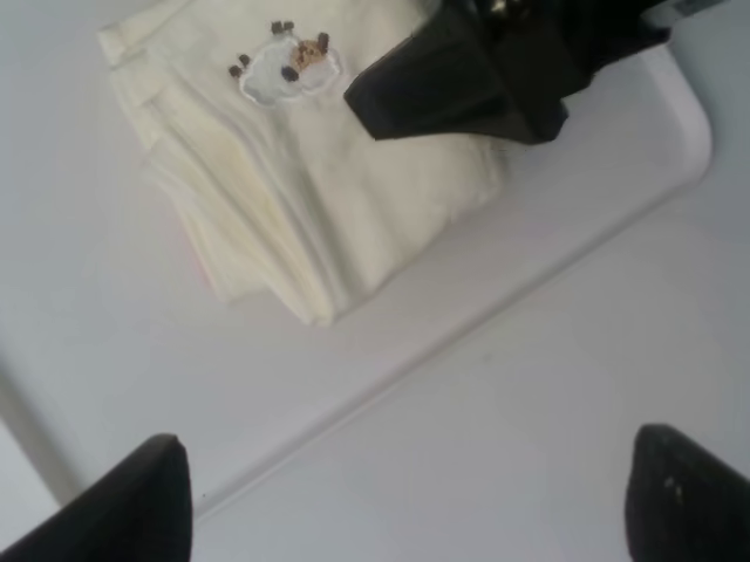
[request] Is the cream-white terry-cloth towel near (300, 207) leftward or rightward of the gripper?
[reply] Left.
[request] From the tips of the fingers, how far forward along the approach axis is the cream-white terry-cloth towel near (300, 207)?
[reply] Roughly 15.7 centimetres.
